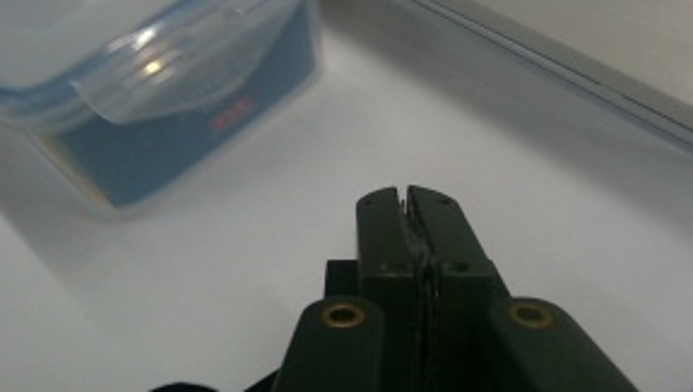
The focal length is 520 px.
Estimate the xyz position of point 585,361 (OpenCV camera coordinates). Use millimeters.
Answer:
(29, 20, 62)

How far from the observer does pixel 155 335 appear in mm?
170

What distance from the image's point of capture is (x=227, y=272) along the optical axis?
18.1 cm

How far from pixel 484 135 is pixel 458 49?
5.1 cm

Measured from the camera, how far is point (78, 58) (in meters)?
0.142

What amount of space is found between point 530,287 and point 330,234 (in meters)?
0.069

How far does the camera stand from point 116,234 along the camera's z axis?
7.60 inches

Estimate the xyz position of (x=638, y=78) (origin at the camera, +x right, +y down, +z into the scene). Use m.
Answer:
(0.110, -0.044, 0.194)

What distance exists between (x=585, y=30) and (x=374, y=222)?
0.539 ft

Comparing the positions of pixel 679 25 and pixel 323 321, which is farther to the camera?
pixel 679 25

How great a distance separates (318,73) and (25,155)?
12.7 cm

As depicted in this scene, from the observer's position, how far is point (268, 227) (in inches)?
7.46

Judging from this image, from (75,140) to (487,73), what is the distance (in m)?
0.160

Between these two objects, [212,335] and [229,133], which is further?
[229,133]

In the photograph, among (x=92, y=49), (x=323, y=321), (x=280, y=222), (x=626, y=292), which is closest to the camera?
(x=323, y=321)

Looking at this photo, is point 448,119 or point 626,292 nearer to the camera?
point 626,292

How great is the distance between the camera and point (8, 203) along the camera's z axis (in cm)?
20.5

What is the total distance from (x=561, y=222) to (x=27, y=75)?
6.68 inches

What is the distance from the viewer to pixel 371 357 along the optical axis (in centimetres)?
6.4

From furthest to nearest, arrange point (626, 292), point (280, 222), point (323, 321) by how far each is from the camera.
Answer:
point (280, 222) > point (626, 292) > point (323, 321)

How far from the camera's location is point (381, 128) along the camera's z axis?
0.692 feet

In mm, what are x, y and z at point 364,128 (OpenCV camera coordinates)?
(7, -27, 212)

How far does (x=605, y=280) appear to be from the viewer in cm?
16.7
